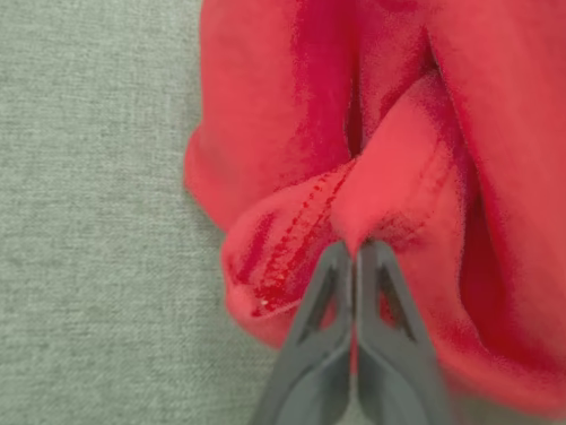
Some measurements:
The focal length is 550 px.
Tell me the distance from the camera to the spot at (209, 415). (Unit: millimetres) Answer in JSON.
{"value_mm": 128}

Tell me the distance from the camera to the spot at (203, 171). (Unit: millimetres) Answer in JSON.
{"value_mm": 154}

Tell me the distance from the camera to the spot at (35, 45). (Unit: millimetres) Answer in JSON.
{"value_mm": 194}

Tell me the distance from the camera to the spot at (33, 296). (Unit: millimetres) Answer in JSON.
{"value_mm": 138}

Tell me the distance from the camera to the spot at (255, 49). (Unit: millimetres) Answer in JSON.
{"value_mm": 138}

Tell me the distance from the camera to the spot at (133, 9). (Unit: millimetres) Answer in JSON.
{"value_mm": 218}

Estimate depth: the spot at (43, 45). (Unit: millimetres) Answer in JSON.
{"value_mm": 194}

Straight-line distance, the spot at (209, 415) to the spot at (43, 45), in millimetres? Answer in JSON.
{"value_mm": 137}

